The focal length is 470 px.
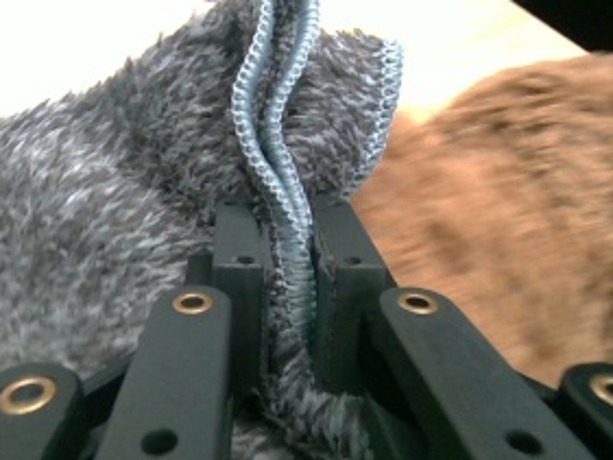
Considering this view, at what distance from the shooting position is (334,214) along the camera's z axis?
10.3cm

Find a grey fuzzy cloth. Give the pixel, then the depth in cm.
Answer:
(68,249), 10.5 cm

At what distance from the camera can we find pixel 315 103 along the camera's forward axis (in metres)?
0.112

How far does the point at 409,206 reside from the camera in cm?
13.6

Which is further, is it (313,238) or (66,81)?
(66,81)

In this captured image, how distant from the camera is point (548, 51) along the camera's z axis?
42.2cm

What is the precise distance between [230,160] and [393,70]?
4.6 cm

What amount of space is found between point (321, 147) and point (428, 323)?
0.176ft

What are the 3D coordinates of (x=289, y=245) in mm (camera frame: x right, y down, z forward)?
(-4, 3, 99)

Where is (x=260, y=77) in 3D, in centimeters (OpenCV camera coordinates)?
(-1.0, -3.3, 10.2)

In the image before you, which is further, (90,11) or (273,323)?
(90,11)

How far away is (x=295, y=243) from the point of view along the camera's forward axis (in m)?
0.099

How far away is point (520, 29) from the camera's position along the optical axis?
43.3 centimetres

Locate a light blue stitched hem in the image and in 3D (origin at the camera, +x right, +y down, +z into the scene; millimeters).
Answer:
(278, 142), at (-6, -19, 102)

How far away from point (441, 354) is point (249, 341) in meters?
0.033

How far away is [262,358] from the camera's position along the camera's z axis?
8.5 cm

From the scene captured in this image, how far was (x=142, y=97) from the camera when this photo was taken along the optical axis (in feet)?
0.370

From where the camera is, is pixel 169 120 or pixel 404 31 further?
pixel 404 31

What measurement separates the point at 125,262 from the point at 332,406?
0.055m
